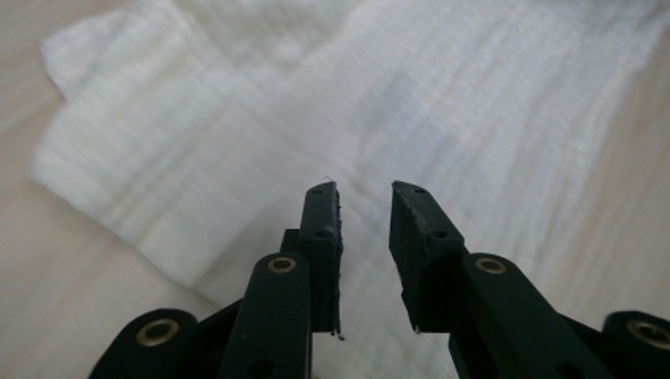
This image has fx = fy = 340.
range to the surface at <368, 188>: 14.9 cm
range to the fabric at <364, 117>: 16.0 cm
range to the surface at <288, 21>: 17.3 cm
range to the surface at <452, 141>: 16.1 cm
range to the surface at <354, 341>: 12.9 cm
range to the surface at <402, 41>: 17.6 cm
